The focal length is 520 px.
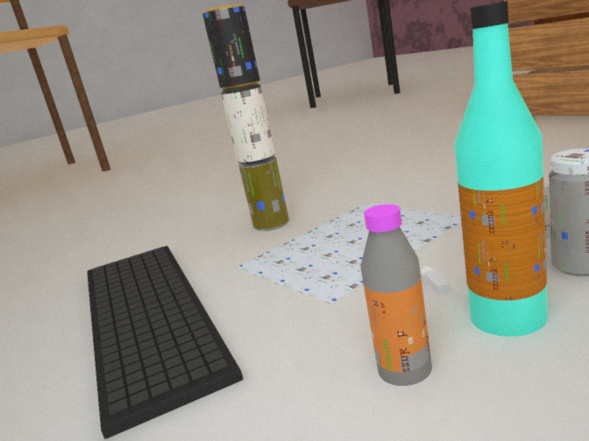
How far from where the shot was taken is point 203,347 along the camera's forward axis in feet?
1.81

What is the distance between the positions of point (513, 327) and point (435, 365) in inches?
3.38

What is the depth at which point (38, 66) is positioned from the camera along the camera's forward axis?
1943mm

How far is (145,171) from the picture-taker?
5.331 feet

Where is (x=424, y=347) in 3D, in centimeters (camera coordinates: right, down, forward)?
(11.5, 11.2, 44.7)

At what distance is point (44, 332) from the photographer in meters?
0.70

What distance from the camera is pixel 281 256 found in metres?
0.78

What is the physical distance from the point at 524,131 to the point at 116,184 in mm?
1315

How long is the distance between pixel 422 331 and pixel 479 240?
101mm

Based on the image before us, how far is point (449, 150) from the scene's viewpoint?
3.860 feet

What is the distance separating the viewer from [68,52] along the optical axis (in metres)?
1.65

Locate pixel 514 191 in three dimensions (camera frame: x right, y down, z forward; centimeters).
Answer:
(19.0, -2.5, 43.4)

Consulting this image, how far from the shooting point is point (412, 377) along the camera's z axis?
1.471 feet

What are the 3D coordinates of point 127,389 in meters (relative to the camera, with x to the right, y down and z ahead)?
(-0.161, 0.164, 0.513)

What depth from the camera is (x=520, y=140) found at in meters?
0.42

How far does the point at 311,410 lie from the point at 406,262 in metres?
0.15
